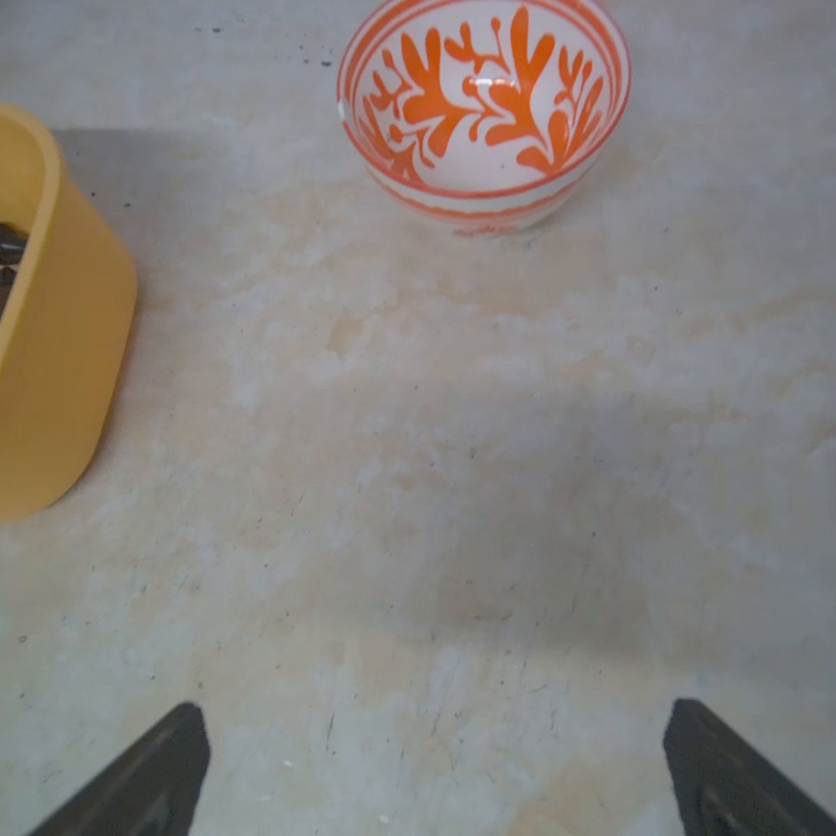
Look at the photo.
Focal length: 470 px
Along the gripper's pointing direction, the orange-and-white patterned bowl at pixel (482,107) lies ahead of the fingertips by 21.0 cm.
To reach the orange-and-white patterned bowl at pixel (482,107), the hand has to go right.
